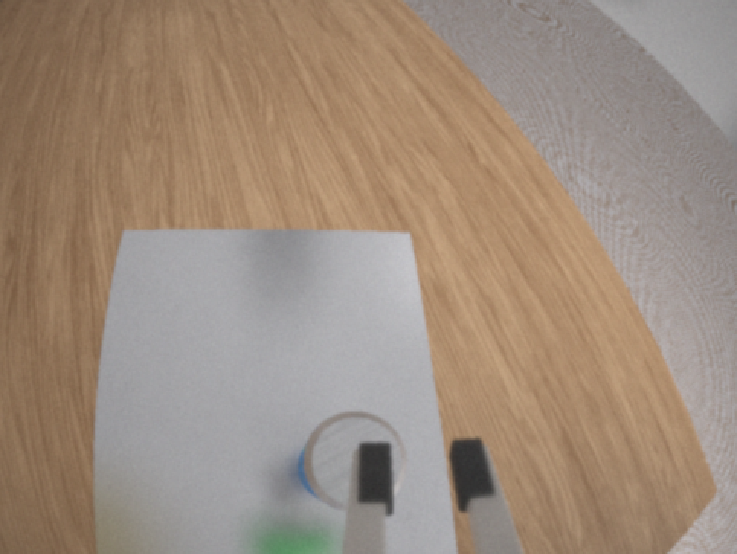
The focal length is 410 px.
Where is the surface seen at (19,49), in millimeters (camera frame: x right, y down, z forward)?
(-655, -430, 482)

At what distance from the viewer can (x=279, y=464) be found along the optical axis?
296mm

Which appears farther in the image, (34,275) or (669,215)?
(669,215)

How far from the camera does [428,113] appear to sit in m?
0.54

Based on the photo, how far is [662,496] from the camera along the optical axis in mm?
333

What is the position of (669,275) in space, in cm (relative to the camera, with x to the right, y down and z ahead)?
(141.8, -1.5, 156.8)

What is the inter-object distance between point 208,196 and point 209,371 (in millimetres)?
188

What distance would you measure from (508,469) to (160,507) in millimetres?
300

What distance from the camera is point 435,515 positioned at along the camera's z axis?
29.7cm

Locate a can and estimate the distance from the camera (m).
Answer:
(336, 455), 0.186 m

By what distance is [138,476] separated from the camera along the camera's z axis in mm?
265

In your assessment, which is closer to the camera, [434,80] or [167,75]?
[167,75]

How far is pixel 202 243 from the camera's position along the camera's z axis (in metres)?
0.37

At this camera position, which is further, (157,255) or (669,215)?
(669,215)

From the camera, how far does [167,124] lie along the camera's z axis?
0.44 metres

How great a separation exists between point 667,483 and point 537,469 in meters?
0.20

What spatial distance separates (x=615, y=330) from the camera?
42.6cm

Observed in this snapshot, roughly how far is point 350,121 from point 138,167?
0.27 meters
